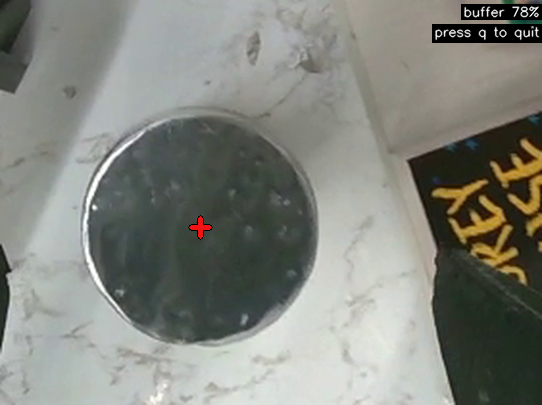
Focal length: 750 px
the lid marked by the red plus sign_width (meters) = 0.056
